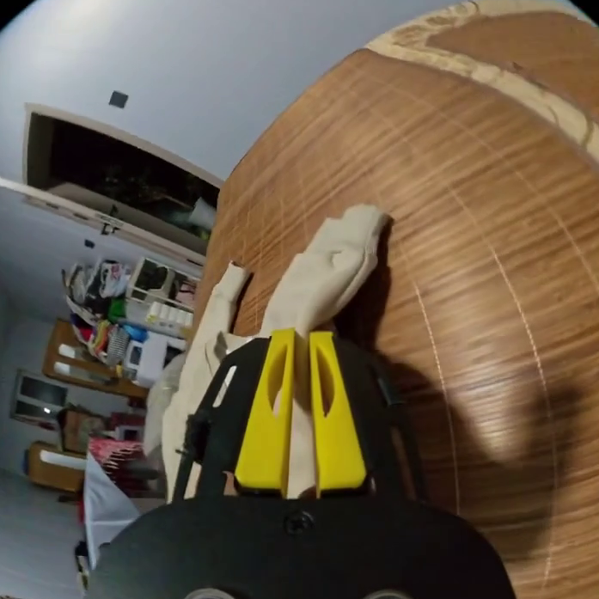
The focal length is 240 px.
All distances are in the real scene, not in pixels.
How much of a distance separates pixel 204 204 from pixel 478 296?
3399 mm

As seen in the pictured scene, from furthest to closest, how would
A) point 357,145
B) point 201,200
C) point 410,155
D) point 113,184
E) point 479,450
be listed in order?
point 201,200 → point 113,184 → point 357,145 → point 410,155 → point 479,450

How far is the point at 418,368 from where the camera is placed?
0.543ft

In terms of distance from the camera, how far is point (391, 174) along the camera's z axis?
274 mm

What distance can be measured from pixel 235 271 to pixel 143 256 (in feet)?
7.840

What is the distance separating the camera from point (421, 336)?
0.174 meters

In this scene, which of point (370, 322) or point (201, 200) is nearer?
point (370, 322)

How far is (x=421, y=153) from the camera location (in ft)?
0.809

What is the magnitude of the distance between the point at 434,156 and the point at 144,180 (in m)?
3.205

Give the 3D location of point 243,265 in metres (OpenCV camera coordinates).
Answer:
(-0.119, -0.075, 0.511)

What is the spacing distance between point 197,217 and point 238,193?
2.646 meters

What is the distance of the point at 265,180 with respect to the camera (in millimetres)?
631

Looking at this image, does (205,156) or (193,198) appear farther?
(193,198)

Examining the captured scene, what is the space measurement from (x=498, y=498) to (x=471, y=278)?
0.156m

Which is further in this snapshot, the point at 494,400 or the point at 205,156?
the point at 205,156

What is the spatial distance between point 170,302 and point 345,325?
2.519 metres

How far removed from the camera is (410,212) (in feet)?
0.758

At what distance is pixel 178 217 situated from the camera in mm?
3053

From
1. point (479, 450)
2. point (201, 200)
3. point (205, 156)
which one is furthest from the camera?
point (201, 200)

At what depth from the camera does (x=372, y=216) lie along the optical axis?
9.32 inches

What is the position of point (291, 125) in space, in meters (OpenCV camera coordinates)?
(-0.027, -0.574, 0.697)

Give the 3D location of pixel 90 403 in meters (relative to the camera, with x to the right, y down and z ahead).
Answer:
(-3.885, 1.694, 3.164)

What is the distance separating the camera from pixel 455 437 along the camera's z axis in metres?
0.122
